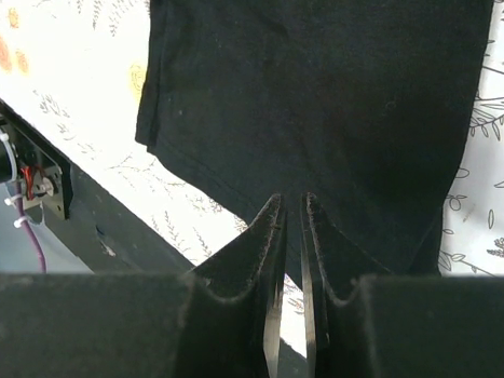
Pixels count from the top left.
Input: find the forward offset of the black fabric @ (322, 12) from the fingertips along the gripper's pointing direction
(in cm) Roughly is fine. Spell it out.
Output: eight centimetres
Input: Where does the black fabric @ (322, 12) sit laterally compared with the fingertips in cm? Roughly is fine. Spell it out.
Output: right by one centimetre
